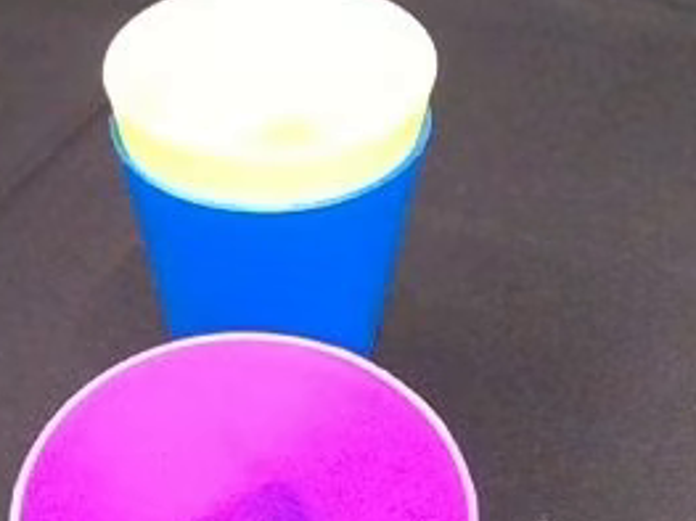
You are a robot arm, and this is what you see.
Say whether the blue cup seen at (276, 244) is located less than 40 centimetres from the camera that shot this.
yes

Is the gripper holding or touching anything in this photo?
No gripper fingers are visible, and nothing can be seen being held.

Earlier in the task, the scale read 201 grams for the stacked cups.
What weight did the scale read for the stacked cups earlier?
The scale read 201 grams.

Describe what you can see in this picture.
A pale yellow cup sits nested inside a blue cup on a dark grey surface, with a bright pink-purple round cup-like object with a pale rim in front of them.

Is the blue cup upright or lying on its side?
The blue cup is upright.

